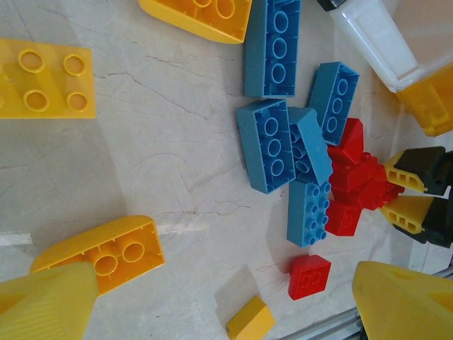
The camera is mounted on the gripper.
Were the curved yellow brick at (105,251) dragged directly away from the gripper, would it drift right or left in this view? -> Left
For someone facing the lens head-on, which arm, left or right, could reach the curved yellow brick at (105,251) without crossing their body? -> Right
